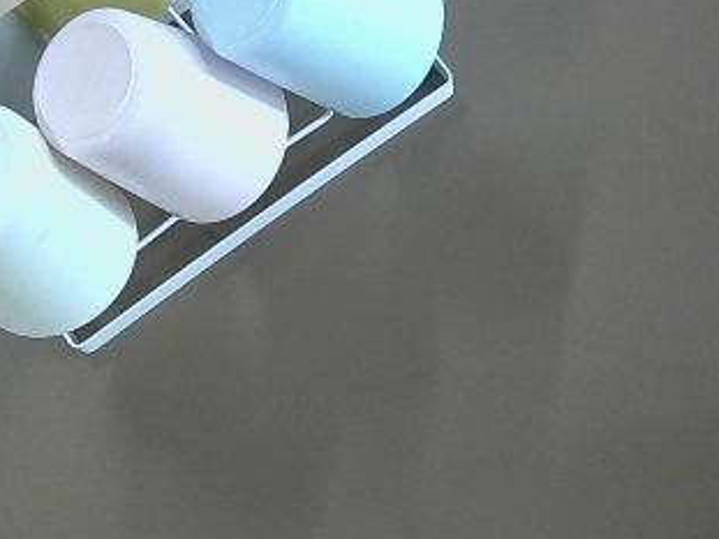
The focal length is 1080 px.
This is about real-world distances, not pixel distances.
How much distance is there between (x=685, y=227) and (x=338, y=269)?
0.533ft

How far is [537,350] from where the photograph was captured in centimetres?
49.4

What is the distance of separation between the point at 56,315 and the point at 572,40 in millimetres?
283

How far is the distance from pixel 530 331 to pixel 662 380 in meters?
0.061

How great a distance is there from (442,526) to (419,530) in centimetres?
1.0

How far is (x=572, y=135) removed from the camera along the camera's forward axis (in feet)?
1.707

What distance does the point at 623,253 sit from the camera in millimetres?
501

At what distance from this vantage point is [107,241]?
1.397 feet

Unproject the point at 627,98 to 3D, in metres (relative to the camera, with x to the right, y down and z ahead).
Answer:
(0.129, -0.083, 0.521)

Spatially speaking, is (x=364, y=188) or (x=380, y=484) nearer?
(x=380, y=484)

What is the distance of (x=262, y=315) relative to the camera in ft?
1.699

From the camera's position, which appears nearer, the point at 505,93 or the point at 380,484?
the point at 380,484

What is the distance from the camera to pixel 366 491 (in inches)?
19.22

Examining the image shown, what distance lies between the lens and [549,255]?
50.6cm

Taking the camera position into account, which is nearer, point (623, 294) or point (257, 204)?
point (623, 294)

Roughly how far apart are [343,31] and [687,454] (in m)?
0.236

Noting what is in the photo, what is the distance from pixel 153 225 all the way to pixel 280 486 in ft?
0.474

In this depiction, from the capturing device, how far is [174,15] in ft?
1.711

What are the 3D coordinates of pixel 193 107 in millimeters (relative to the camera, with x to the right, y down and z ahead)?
(-62, -60, 399)

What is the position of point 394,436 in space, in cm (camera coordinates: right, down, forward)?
(1.6, 7.6, 49.3)

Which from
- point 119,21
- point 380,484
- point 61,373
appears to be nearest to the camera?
point 119,21

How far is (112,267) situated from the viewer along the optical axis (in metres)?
0.433

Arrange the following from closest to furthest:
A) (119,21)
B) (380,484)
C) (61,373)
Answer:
1. (119,21)
2. (380,484)
3. (61,373)
